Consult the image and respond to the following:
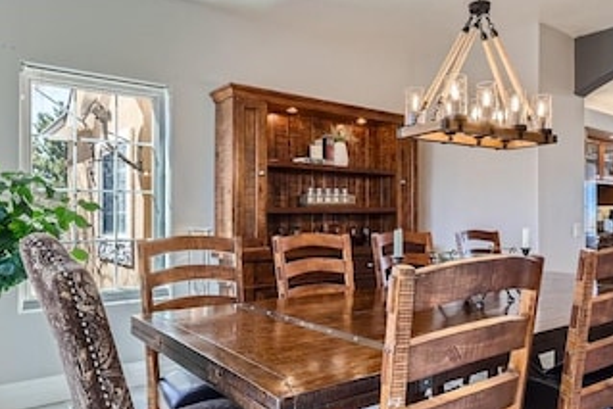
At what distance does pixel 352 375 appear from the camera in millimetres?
1347

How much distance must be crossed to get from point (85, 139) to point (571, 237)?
3.90m

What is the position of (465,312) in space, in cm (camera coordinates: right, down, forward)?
(64, 43, 212)

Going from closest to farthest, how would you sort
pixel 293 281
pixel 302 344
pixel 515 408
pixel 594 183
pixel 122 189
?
pixel 515 408, pixel 302 344, pixel 293 281, pixel 122 189, pixel 594 183

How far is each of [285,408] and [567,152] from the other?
4071 mm

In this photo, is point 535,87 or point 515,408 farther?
point 535,87

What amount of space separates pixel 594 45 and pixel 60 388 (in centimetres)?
482

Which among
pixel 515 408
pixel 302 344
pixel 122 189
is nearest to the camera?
pixel 515 408

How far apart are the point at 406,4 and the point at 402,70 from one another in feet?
4.14

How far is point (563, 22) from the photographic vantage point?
4.29 m

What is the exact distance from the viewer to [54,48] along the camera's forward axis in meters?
3.63

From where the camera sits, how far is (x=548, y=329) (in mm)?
1759

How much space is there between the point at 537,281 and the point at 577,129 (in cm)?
386

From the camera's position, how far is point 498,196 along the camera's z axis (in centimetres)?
461

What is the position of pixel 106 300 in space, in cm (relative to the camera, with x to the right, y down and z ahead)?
(-134, 66, 382)

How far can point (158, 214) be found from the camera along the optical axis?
4.00m

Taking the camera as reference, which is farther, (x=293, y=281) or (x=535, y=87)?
(x=535, y=87)

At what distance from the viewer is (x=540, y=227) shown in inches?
169

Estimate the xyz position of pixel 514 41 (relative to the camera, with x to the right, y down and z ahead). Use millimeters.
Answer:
(1766, -1374, 4502)

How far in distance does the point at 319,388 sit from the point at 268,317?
0.86m

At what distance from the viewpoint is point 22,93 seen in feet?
11.6

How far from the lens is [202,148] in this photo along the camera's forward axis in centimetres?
413
